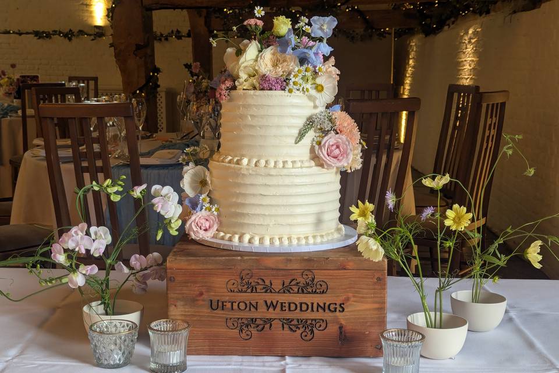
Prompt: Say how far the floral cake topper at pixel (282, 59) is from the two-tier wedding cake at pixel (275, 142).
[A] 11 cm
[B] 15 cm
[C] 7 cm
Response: B

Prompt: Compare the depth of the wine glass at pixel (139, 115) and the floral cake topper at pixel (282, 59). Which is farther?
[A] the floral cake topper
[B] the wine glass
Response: B

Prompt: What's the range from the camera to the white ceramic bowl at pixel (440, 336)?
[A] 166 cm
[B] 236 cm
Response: A

